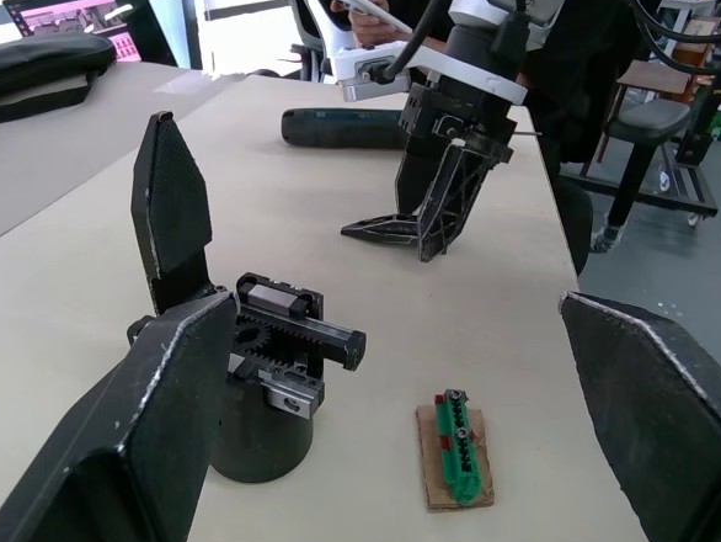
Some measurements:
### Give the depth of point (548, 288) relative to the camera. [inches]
12.4 in

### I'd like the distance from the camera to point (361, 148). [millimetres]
487 mm

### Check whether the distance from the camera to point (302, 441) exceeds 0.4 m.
nope

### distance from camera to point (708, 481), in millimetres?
61 mm

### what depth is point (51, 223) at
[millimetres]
350 mm

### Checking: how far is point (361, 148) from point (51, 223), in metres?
0.276 m

